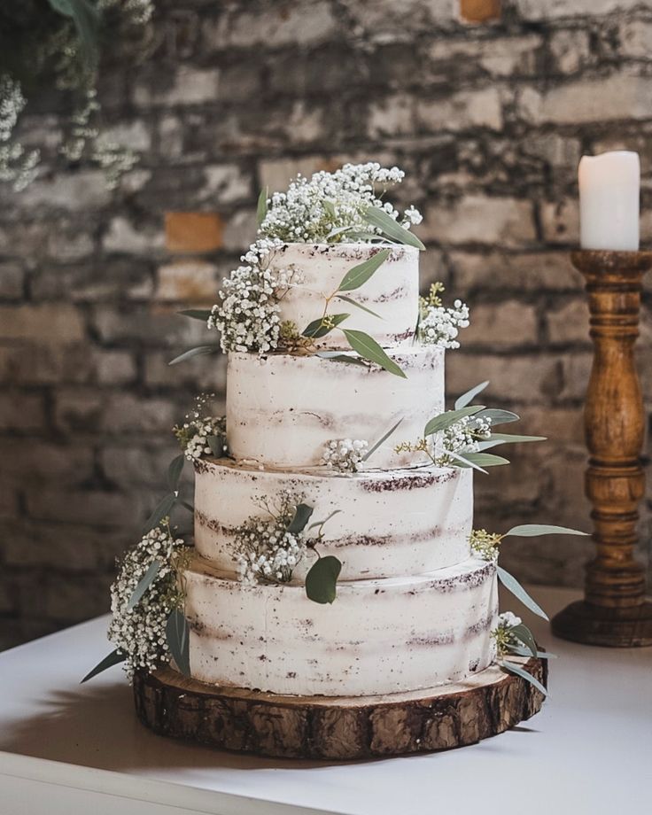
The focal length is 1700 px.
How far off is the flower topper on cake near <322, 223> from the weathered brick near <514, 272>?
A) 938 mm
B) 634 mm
B
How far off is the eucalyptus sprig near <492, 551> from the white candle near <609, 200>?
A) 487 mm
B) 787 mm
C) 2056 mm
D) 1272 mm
A
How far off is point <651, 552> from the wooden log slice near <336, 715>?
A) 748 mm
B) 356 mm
A
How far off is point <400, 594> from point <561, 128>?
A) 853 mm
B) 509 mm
A
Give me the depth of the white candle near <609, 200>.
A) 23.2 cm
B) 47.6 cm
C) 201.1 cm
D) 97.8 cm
C
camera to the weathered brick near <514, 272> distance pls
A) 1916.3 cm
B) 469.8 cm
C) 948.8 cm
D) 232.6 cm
D
